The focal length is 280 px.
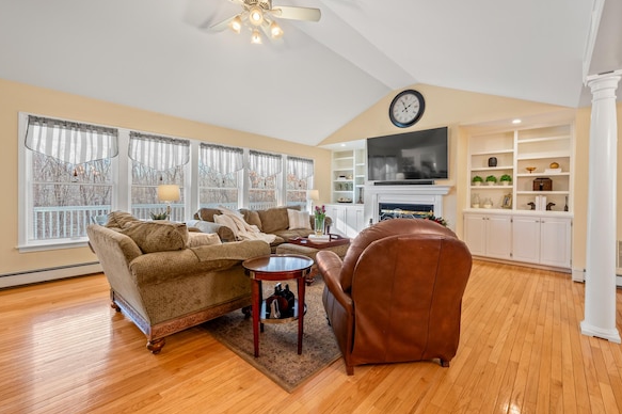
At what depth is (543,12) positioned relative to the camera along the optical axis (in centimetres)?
223

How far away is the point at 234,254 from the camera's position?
2473 millimetres

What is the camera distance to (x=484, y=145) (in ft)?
17.6

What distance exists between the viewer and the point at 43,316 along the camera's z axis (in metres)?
2.80

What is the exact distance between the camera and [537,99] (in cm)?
407

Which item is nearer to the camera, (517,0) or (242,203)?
(517,0)

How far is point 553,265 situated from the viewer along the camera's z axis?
4284mm

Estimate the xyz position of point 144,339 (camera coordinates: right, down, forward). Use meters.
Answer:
(-1.37, 1.09, 2.36)

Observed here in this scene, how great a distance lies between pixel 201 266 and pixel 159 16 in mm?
2904

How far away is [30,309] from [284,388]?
9.70ft

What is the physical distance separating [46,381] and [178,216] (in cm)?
352

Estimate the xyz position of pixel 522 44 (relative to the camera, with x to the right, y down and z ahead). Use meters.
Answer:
(2.17, -1.67, 2.78)

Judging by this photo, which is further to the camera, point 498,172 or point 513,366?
point 498,172

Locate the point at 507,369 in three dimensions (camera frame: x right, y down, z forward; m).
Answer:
(1.38, 1.14, 1.95)

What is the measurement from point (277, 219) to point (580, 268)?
4.73 meters

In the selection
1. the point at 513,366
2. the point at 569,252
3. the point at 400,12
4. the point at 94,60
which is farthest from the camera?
the point at 569,252

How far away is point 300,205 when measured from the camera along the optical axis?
6782 mm

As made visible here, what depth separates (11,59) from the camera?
3.24 m

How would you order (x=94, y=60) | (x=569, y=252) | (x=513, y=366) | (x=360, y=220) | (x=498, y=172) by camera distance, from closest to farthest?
(x=513, y=366), (x=94, y=60), (x=569, y=252), (x=498, y=172), (x=360, y=220)

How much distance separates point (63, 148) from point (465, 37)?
5.26 m

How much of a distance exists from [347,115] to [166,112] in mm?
3735

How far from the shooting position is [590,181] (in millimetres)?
2476

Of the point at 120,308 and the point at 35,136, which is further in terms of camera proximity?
the point at 35,136
